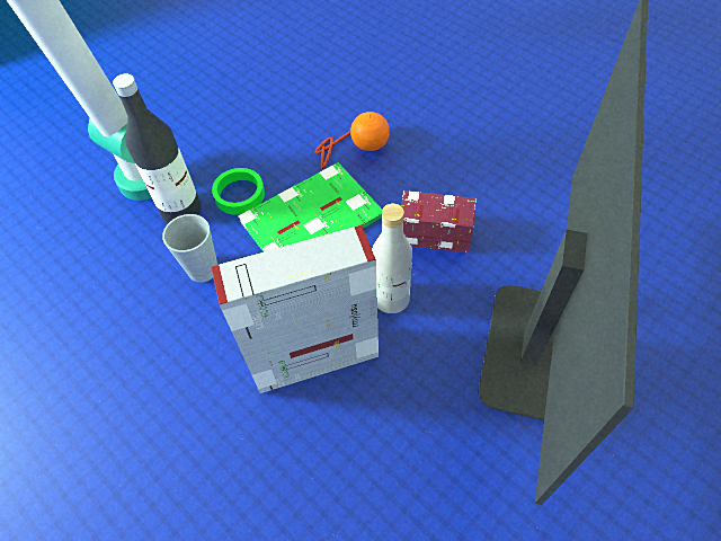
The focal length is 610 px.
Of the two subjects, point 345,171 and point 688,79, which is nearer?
point 345,171

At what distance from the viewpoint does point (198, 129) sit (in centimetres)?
126.6

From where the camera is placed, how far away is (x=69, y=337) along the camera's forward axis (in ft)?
3.316

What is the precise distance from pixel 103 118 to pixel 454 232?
24.10 inches

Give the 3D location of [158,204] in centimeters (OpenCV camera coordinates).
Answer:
(-35.9, -11.7, 108.8)

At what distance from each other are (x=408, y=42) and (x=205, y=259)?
73.1 cm

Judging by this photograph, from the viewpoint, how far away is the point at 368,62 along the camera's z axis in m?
1.361

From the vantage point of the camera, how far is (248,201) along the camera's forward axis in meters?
1.125

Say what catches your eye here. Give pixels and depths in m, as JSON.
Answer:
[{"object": "bottle", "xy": [157, 156], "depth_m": 0.982}, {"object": "book", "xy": [311, 210], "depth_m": 1.122}]

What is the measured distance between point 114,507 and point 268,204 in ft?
1.834

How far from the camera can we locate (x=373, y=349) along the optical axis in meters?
0.945

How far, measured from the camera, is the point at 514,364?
3.101 ft

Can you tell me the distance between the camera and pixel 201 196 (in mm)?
1166

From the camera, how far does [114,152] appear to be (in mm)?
1065

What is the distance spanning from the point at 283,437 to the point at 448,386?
0.262 m

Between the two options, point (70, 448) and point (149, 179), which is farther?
point (149, 179)

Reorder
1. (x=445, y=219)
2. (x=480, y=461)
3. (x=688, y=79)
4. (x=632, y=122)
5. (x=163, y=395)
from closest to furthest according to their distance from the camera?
(x=632, y=122) < (x=480, y=461) < (x=163, y=395) < (x=445, y=219) < (x=688, y=79)

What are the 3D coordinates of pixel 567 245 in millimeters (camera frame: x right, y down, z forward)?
(249, -31, 737)
